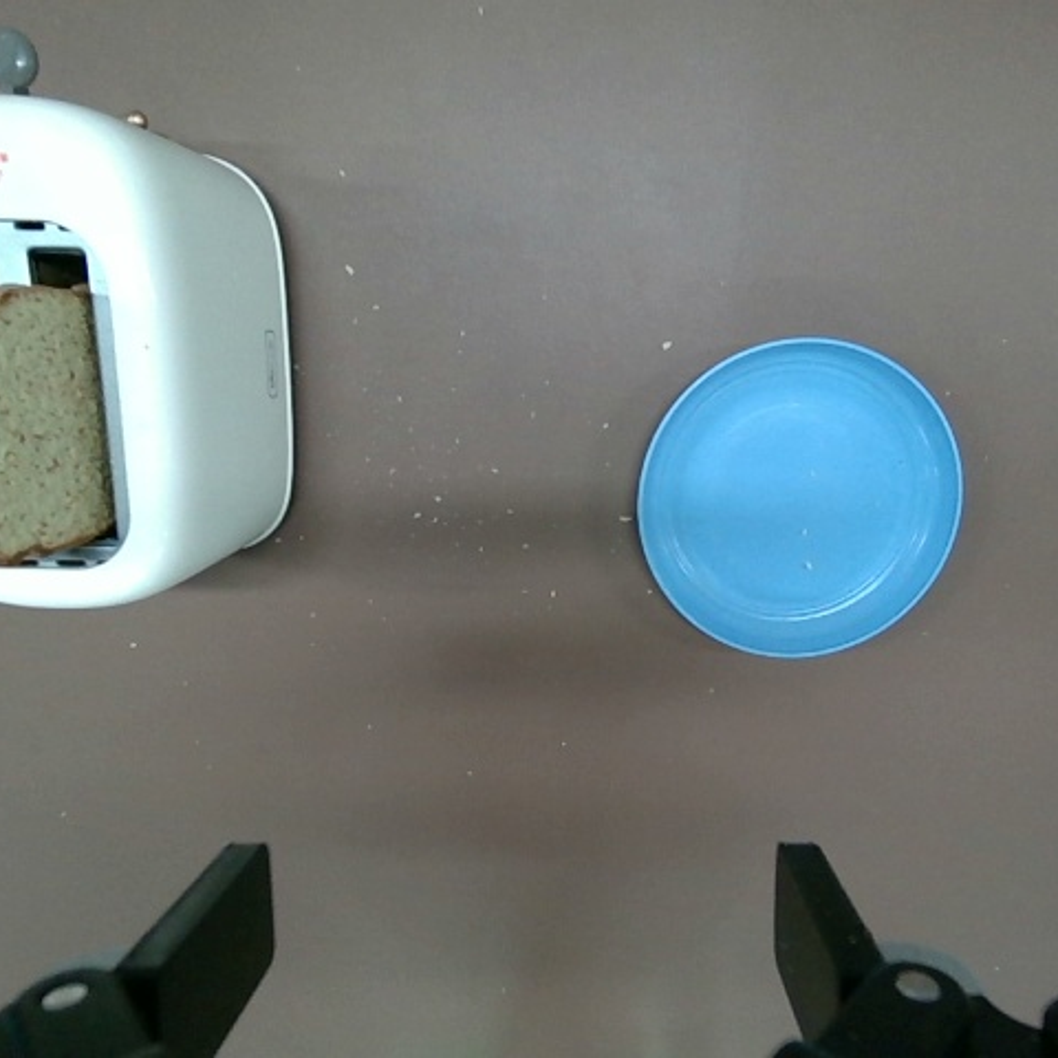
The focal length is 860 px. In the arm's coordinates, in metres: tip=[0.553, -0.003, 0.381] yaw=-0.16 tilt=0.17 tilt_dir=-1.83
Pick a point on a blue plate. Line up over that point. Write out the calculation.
Blue plate: pixel (803, 499)
Spot straight below the gripper: (574, 479)
Gap right in the picture ≈ 0.144 m
Gap up in the picture ≈ -0.013 m
Picture right, in the arm's axes = (cos(yaw), sin(yaw)) = (cos(-0.16), sin(-0.16)) = (0.987, -0.159)
Picture up, in the arm's axes = (-sin(yaw), cos(yaw)) = (0.159, 0.987)
Move = gap right × picture right + gap up × picture up = 0.144 × (0.987, -0.159) + (-0.013) × (0.159, 0.987) = (0.140, -0.036) m
Target = tip + move = (0.553, -0.003) + (0.140, -0.036) = (0.693, -0.039) m
Distance to move = √(0.140² + (-0.036)²) = 0.145 m
Lined up to begin with (within 0.02 m)? 0.145 ≥ 0.02, so no
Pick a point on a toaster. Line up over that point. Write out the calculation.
Toaster: pixel (155, 397)
Spot straight below the gripper: (574, 479)
Gap right in the picture ≈ -0.179 m
Gap up in the picture ≈ 0.069 m
Picture right, in the arm's axes = (cos(yaw), sin(yaw)) = (cos(-0.16), sin(-0.16)) = (0.987, -0.159)
Picture up, in the arm's axes = (-sin(yaw), cos(yaw)) = (0.159, 0.987)
Move = gap right × picture right + gap up × picture up = -0.179 × (0.987, -0.159) + 0.069 × (0.159, 0.987) = (-0.166, 0.097) m
Target = tip + move = (0.553, -0.003) + (-0.166, 0.097) = (0.387, 0.094) m
Distance to move = √((-0.166)² + 0.097²) = 0.192 m
Lined up to begin with (within 0.02 m)? 0.192 ≥ 0.02, so no
